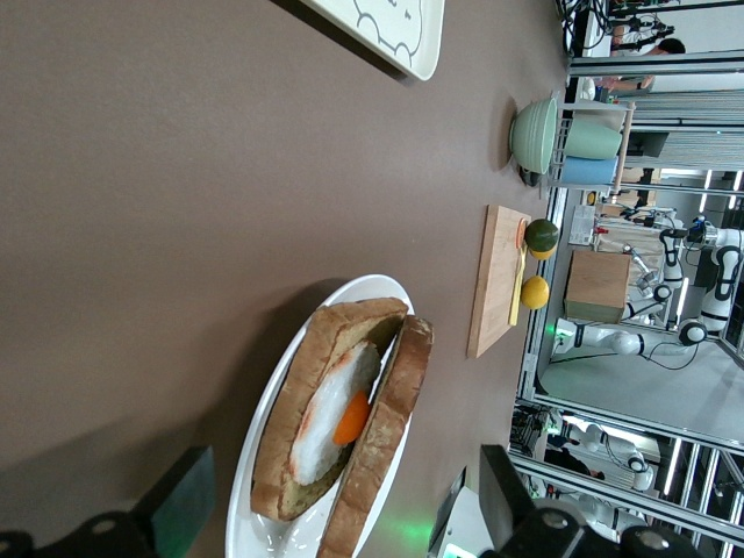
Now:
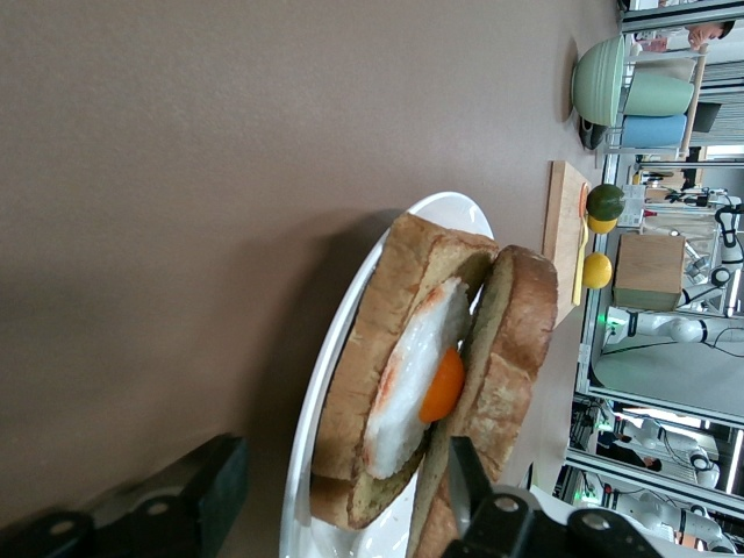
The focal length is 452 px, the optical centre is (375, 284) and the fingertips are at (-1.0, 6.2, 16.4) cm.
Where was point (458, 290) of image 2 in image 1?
[366, 350]
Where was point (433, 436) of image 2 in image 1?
[351, 452]
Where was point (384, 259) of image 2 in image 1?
[306, 338]
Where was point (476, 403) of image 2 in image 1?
[366, 436]
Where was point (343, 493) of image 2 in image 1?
[275, 495]
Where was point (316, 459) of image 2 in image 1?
[256, 471]
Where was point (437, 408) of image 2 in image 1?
[346, 435]
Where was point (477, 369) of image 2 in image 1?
[372, 410]
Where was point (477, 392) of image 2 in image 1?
[368, 428]
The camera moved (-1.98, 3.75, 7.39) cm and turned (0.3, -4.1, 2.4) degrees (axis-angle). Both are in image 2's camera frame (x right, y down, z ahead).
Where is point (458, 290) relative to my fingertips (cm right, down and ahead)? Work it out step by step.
Match in image 1: (366, 350)
Lens distortion: small
Without the rotation = (366, 350) rotated by (-0.3, 4.1, -2.4) degrees = (401, 352)
Shift in y = 352 − 290 = 62 px
Pixels from centre = 352 − 284 = 68 px
Depth = (focal length × move down − pixels from centre × move ahead) ÷ shift = (452 × 3.75 − 68 × 7.39) ÷ 62 = (1695 − 502.52) ÷ 62 = 1192.48 ÷ 62 = 19.2 cm
Right of the camera = (x − centre x) × depth ÷ focal length = (458 − 375) × 19.2 ÷ 452 = 3.5 cm
Down from the camera = (y − centre y) × depth ÷ focal length = (290 − 284) × 19.2 ÷ 452 = 0.3 cm
Offset = (right, down, depth) − fingertips = (3.5, 0.3, 19.2) − (-1.0, 6.2, 16.4) = (4.5, -5.9, 2.8) cm
If I closed now, would that point be between the fingertips? no
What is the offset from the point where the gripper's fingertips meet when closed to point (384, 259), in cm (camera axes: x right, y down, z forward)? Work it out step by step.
Match in image 1: (306, 338)
Lens distortion: small
Without the rotation = (306, 338) rotated by (-0.3, 4.1, -2.4) degrees = (341, 342)
Shift in y = 342 − 259 = 83 px
Pixels from centre = 342 − 284 = 58 px
Depth = (focal length × move down − pixels from centre × move ahead) ÷ shift = (452 × 3.75 − 58 × 7.39) ÷ 83 = (1695 − 428.62) ÷ 83 = 1266.38 ÷ 83 = 15.3 cm
Right of the camera = (x − centre x) × depth ÷ focal length = (384 − 375) × 15.3 ÷ 452 = 0.3 cm
Down from the camera = (y − centre y) × depth ÷ focal length = (259 − 284) × 15.3 ÷ 452 = -0.8 cm
Offset = (right, down, depth) − fingertips = (0.3, -0.8, 15.3) − (-1.0, 6.2, 16.4) = (1.3, -7.0, -1.1) cm
If I closed now, would that point be between the fingertips? no
